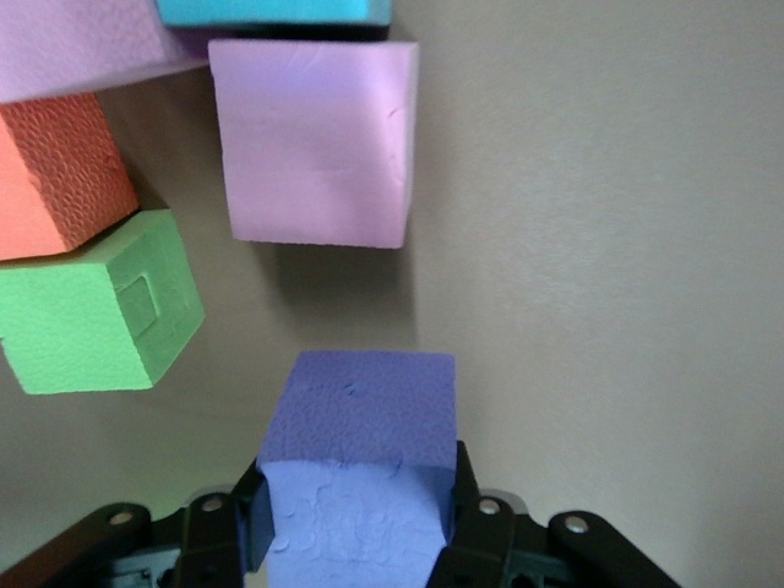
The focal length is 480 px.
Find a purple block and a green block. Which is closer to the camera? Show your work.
Purple block: pixel (321, 147), depth ≈ 14.8 cm
Green block: pixel (92, 308), depth ≈ 18.5 cm
Depths: 14.8 < 18.5
Closer: purple block
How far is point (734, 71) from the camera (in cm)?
17.8
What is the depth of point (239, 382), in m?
0.272
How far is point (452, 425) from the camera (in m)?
0.136
